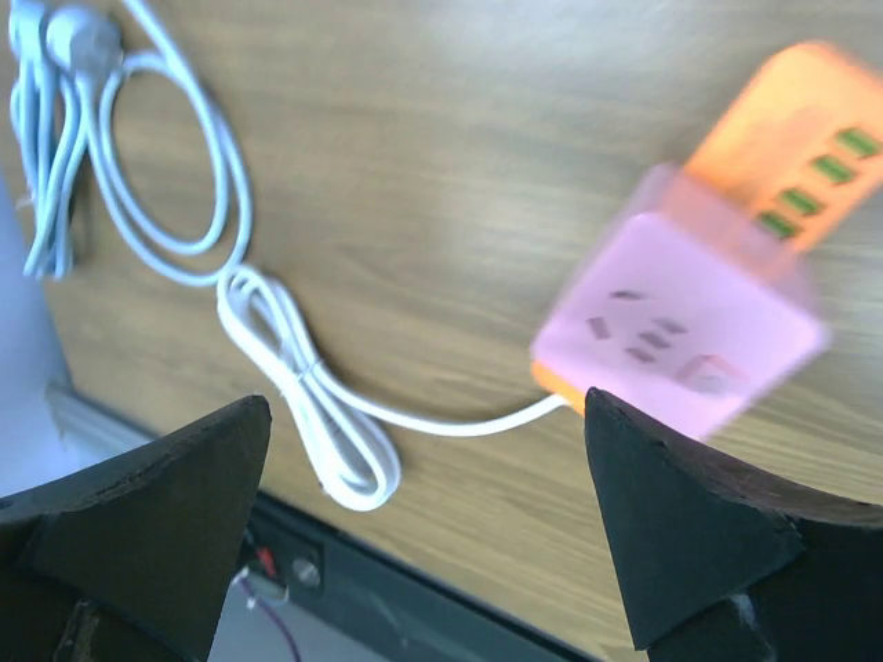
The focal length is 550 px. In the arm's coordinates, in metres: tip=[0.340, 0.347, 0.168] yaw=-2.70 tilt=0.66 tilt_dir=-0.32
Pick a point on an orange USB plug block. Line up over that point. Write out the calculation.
Orange USB plug block: at (792, 152)
Going straight down, the gripper lands at: (572, 270)
Error right in the image: about 0.076 m
Error up in the image: about 0.059 m
Image right, in the arm's axes = (cos(yaw), sin(yaw)) = (cos(-2.70), sin(-2.70)) = (-0.904, -0.427)
Image up, in the arm's axes = (-sin(yaw), cos(yaw)) = (0.427, -0.904)
Move = error right * image right + error up * image up = 0.076 * (-0.904, -0.427) + 0.059 * (0.427, -0.904) = (-0.044, -0.086) m
New position = tip + move = (0.340, 0.347) + (-0.044, -0.086) = (0.296, 0.261) m
Distance to move = sqrt((-0.044)^2 + (-0.086)^2) = 0.097 m
Lined up to begin with (within 0.02 m)? 0.097 >= 0.02, so no
